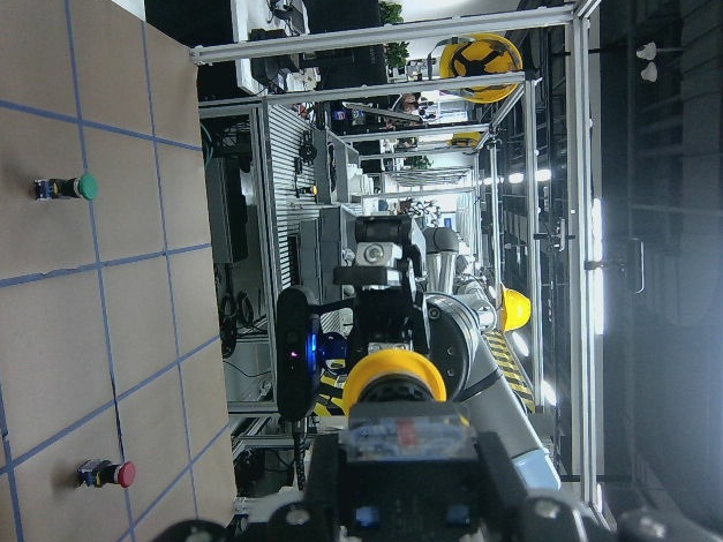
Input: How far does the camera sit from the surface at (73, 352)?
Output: approx. 33.3 inches
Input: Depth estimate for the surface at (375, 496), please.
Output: approx. 5.2 inches
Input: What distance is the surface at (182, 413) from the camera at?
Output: approx. 46.9 inches
